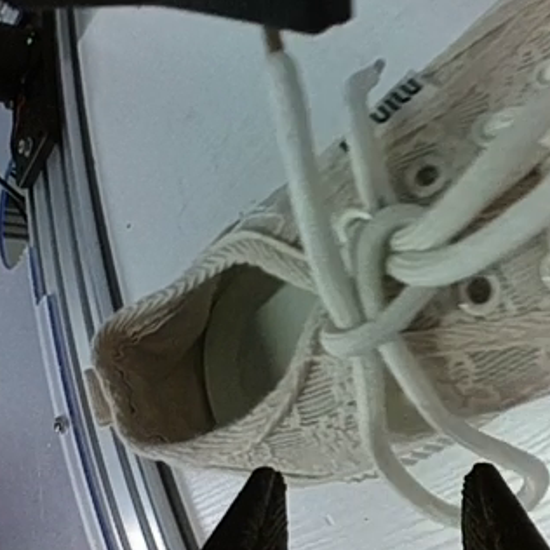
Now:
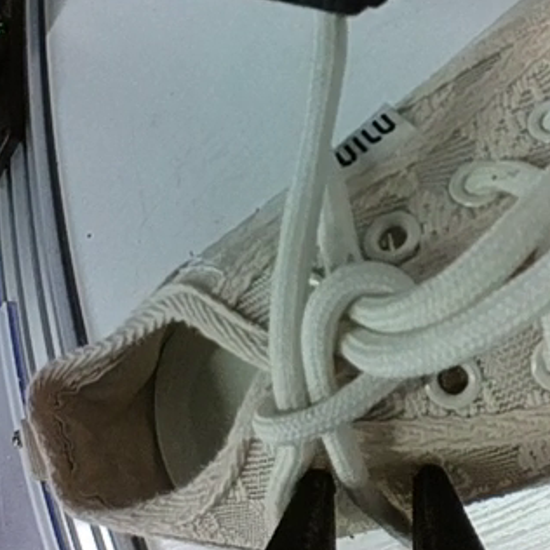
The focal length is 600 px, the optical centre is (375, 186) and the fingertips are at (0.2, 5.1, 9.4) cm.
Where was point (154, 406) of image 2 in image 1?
[203, 361]
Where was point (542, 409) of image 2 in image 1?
out of view
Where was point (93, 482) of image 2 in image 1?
[152, 426]
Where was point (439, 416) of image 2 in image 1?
[470, 322]
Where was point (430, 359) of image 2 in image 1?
[464, 265]
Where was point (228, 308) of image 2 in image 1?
[290, 246]
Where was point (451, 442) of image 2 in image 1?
[482, 345]
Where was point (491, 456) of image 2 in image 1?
[516, 359]
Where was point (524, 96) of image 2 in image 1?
[527, 56]
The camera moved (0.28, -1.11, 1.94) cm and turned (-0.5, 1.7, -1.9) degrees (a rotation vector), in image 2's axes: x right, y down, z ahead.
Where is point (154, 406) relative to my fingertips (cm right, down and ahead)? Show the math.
Same point in image 1: (203, 361)
Lens distortion: too large to triangulate
Depth ≈ 15.5 cm
Right of the camera ≈ -6.3 cm
Down from the camera ≈ 6.2 cm
Offset = (right, down, depth) − fingertips = (-6.3, 6.2, 15.5) − (0.2, 5.1, 9.4) = (-6.5, 1.1, 6.1) cm
Between the fingers? no
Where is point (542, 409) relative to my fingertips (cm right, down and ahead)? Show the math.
Same point in image 1: out of view, so can't triangulate
Depth ≈ 7.9 cm
Right of the camera ≈ 2.4 cm
Down from the camera ≈ 3.2 cm
Offset = (right, down, depth) − fingertips = (2.4, 3.2, 7.9) − (0.2, 5.1, 9.4) = (2.2, -1.9, -1.5) cm
Between the fingers? no
